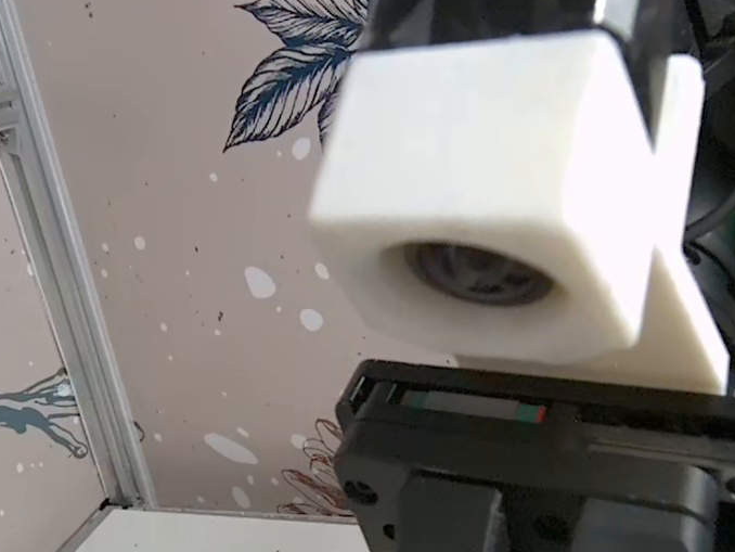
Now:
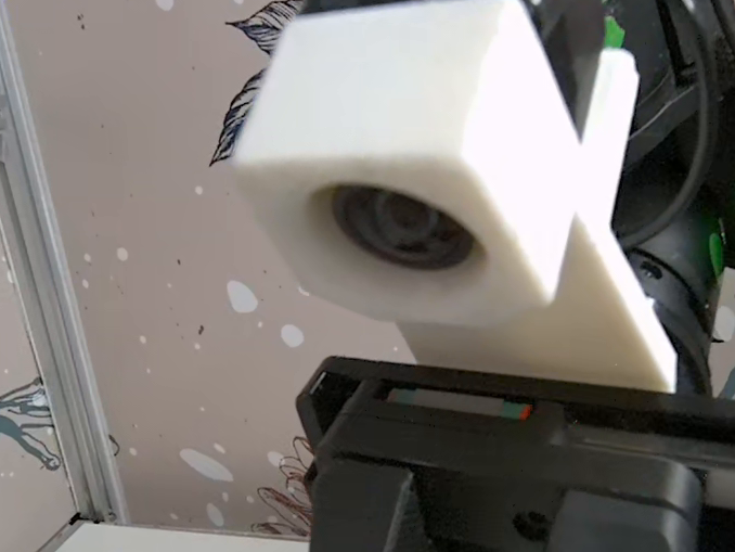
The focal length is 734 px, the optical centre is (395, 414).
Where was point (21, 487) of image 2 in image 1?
[50, 476]
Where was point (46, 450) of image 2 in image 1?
[72, 439]
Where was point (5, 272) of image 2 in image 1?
[25, 265]
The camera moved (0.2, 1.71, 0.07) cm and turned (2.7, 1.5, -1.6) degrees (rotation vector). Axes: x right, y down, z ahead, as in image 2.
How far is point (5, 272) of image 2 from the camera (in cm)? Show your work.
Same point in image 1: (25, 265)
Lens distortion: small, but non-square pixels can throw off triangulation
Depth by eye ≈ 75.2 cm
